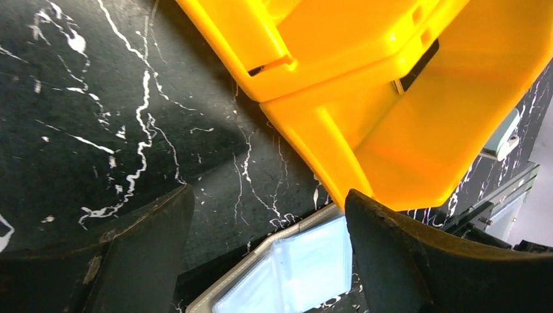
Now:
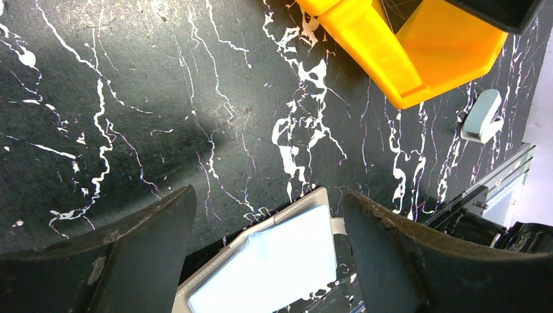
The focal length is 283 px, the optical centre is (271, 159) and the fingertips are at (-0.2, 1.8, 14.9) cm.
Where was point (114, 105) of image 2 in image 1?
[158, 100]
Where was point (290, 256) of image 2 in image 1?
[310, 264]
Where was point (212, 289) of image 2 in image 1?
[238, 296]
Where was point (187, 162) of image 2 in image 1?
[223, 163]
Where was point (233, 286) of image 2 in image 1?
[255, 293]
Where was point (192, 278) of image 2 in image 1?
[218, 283]
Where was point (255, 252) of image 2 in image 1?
[278, 259]
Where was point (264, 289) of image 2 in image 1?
[281, 297]
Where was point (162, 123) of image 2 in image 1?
[203, 121]
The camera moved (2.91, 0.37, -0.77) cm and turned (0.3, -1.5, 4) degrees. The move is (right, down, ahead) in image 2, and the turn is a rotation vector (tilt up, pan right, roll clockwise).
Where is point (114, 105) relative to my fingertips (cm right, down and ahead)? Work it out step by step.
In image 1: (158, 100)
Lens distortion: small
Without the rotation = (158, 100) rotated by (-0.3, 1.5, -4) degrees = (163, 110)
Shift in x = 163 - 114 = 49 px
Pixels from centre = 163 - 271 = -108 px
Depth = (focal length · move right - pixels from centre · move ahead) / shift = (283 · 2.91 - (-108) · (-0.77)) / 49 = (823.53 - 83.16) / 49 = 740.37 / 49 = 15.1 cm
Right of the camera = (x - centre x) · depth / focal length = (114 - 271) · 15.1 / 283 = -8.4 cm
Down from the camera = (y - centre y) · depth / focal length = (105 - 159) · 15.1 / 283 = -2.9 cm
Offset = (right, down, depth) - fingertips = (-8.4, -2.9, 15.1) - (-0.2, 1.8, 14.9) = (-8.2, -4.7, 0.2) cm
Between the fingers? no
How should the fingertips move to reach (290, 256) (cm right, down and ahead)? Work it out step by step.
In image 1: (310, 264)
Lens distortion: small
Without the rotation = (310, 264) rotated by (-0.3, 1.5, -4) degrees = (325, 263)
Shift in x = 325 - 290 = 35 px
Pixels from centre = 325 - 271 = 54 px
Depth = (focal length · move right - pixels from centre · move ahead) / shift = (283 · 2.91 - 54 · (-0.77)) / 35 = (823.53 - (-41.58)) / 35 = 865.11 / 35 = 24.7 cm
Right of the camera = (x - centre x) · depth / focal length = (290 - 271) · 24.7 / 283 = 1.7 cm
Down from the camera = (y - centre y) · depth / focal length = (256 - 159) · 24.7 / 283 = 8.5 cm
Offset = (right, down, depth) - fingertips = (1.7, 8.5, 24.7) - (-0.2, 1.8, 14.9) = (1.9, 6.7, 9.8) cm
Between the fingers? no
